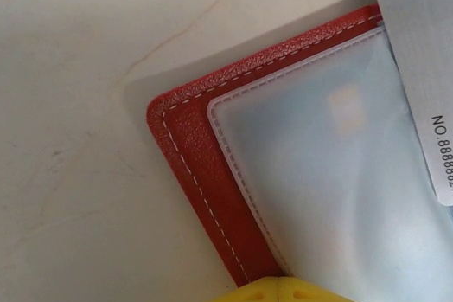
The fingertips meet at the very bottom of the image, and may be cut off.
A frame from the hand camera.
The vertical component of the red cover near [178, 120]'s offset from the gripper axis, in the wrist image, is 1.9 in up.
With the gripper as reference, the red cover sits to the left.
